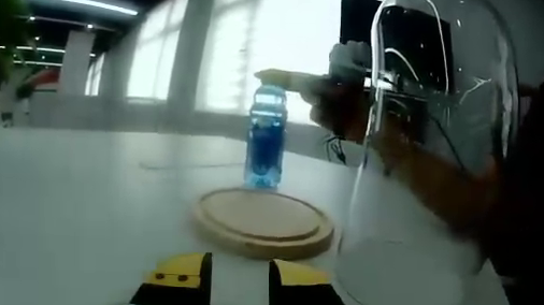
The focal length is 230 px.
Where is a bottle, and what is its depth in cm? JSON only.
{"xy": [266, 133], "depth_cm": 41.9}
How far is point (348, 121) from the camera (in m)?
0.37
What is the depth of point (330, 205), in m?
0.38
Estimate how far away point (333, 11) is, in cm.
126.4
